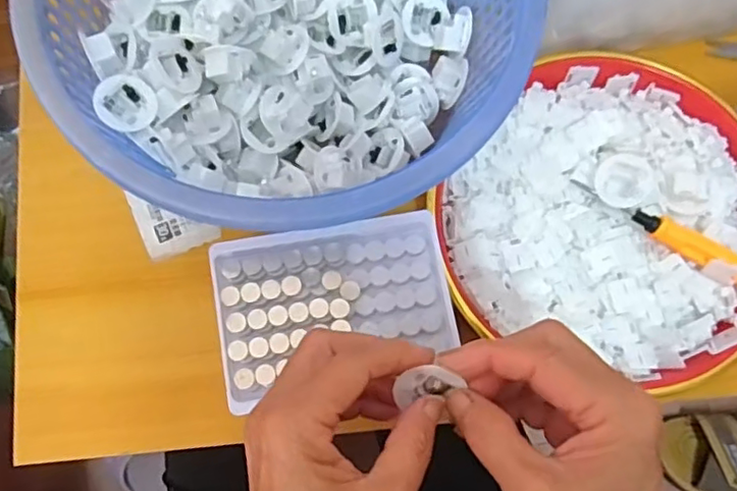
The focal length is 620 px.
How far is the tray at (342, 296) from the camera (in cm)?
34.6
